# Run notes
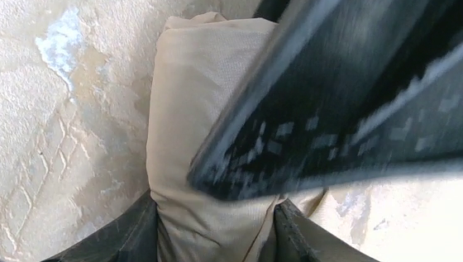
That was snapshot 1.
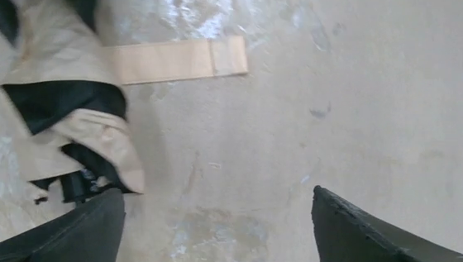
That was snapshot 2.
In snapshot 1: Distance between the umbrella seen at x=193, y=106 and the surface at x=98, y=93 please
6 cm
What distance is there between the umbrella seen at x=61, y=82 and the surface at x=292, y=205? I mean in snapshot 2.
19 cm
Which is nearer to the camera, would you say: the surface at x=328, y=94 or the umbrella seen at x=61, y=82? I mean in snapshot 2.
The umbrella seen at x=61, y=82
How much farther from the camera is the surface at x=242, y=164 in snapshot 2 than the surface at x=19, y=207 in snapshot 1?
14 cm
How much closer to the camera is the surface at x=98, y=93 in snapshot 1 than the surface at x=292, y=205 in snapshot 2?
15 cm
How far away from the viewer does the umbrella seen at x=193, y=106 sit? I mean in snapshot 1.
11 cm
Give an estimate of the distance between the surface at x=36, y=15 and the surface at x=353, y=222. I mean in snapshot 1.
19 cm
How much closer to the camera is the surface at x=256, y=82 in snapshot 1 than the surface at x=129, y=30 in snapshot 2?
20 cm
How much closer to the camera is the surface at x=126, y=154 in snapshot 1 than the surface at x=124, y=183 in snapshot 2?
6 cm
